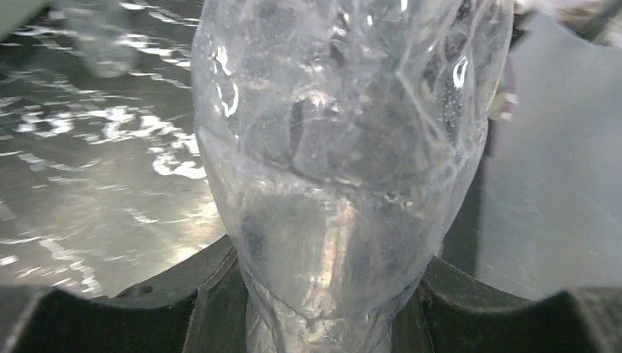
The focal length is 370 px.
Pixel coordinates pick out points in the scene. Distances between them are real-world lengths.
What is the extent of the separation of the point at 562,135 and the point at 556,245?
185 mm

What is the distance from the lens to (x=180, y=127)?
15.99 inches

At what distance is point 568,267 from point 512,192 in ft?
0.361

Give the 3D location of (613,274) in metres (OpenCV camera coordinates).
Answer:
(0.385, 0.124, 0.451)

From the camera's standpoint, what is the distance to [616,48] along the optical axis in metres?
0.673

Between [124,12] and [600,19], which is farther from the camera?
[600,19]

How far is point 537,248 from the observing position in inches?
17.36

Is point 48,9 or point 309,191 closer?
point 309,191

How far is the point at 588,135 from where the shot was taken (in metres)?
0.551

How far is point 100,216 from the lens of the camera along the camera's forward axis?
0.349 metres

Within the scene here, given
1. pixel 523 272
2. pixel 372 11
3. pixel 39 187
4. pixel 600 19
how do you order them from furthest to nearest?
pixel 600 19, pixel 523 272, pixel 39 187, pixel 372 11

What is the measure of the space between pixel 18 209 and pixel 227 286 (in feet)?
1.135

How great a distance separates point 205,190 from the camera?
0.383 meters

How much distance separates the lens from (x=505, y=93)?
0.544 metres

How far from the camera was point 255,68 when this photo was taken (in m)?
0.070

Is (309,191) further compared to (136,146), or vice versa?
(136,146)

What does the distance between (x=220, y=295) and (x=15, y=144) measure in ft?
1.263

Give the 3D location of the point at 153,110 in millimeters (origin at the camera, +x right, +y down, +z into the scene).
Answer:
(-171, -72, 407)

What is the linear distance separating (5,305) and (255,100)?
0.047 meters

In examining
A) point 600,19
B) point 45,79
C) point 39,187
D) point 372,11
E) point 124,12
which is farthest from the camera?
point 600,19

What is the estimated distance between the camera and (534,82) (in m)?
0.575

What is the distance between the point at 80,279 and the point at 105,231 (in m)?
0.045

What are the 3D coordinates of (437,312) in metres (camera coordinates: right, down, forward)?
(0.022, 0.024, 0.064)
